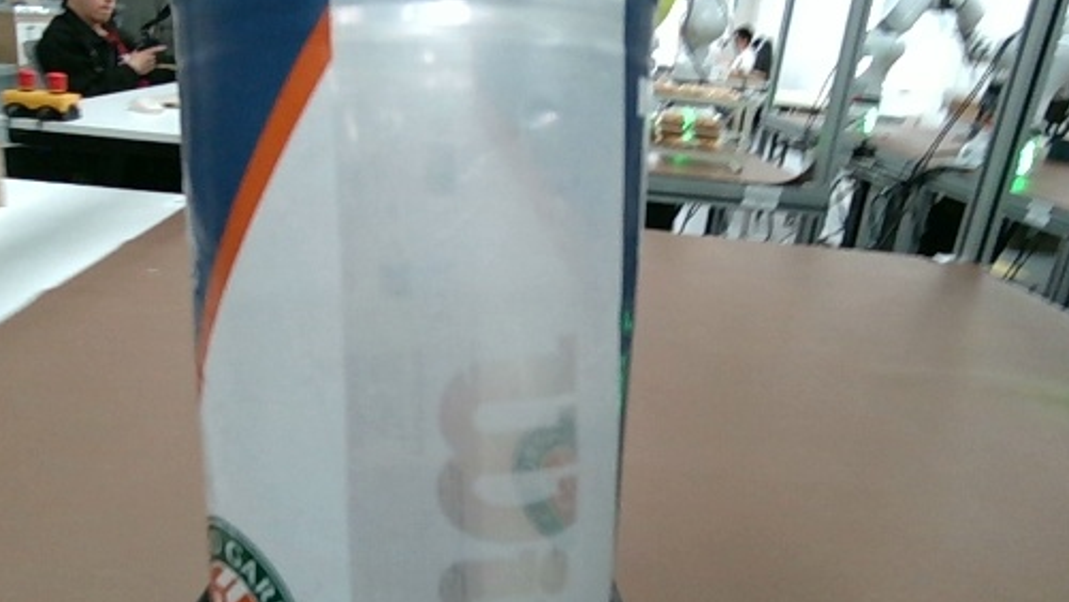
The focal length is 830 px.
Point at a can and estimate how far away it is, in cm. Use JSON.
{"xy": [415, 50], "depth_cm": 9.4}
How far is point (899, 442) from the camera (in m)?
0.661
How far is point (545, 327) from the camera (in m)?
0.104
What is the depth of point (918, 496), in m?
0.581
